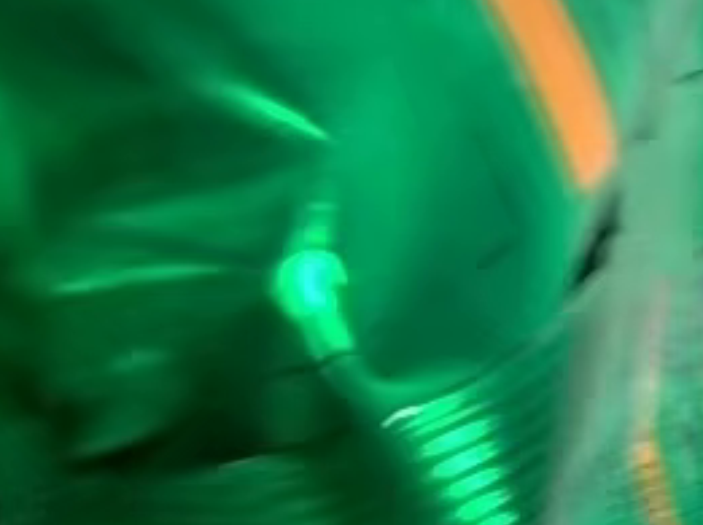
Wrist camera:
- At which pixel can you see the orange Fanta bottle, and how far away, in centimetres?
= Not in view
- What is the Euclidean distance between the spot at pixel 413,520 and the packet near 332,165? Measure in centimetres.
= 2.5
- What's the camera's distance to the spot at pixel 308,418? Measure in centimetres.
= 7.0
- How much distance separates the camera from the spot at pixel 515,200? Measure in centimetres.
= 7.7
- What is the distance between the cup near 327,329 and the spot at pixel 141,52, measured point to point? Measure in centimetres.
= No cup in view
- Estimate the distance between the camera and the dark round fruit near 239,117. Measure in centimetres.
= Not visible
